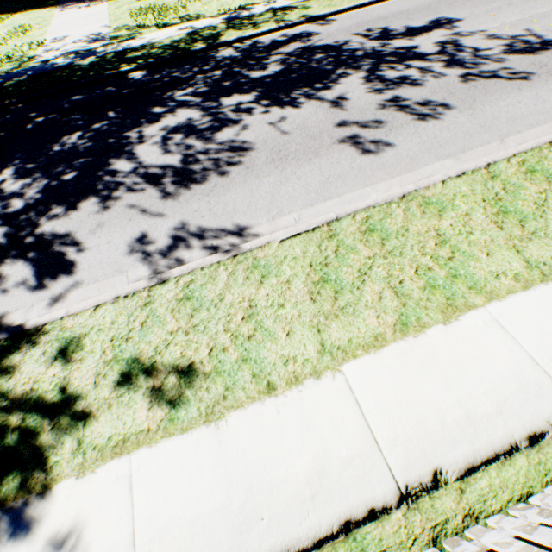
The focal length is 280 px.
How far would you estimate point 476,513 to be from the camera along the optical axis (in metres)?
2.18

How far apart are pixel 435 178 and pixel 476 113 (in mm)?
2351

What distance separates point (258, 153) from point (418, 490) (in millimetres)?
5471

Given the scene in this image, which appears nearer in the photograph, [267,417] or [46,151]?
[267,417]

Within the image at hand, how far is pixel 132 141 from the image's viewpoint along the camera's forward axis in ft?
20.9

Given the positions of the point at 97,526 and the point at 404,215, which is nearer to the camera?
the point at 97,526

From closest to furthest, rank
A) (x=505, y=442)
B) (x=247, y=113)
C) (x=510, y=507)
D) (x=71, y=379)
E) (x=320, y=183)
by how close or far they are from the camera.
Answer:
1. (x=510, y=507)
2. (x=505, y=442)
3. (x=71, y=379)
4. (x=320, y=183)
5. (x=247, y=113)

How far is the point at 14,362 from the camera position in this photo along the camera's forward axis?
341cm

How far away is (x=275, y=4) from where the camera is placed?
10.9m

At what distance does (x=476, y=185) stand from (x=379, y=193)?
1.36 metres

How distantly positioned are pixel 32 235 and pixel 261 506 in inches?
222

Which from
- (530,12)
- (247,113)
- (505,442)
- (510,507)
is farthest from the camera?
(530,12)

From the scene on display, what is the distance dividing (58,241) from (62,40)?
45.1 ft

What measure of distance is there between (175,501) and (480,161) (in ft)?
19.5

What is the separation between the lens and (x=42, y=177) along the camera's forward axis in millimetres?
5969

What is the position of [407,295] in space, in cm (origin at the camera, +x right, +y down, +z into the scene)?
(155, 23, 326)

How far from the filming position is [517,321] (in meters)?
2.94

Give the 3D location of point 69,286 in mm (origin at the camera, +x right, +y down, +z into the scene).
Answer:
(-3102, 162, 4145)

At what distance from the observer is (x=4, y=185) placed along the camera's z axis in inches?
235

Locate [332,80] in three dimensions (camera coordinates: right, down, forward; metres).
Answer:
(1.40, -4.83, 6.82)

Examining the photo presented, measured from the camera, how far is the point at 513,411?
8.20 feet

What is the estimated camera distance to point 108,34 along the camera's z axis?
11.8 meters

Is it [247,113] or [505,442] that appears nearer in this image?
[505,442]
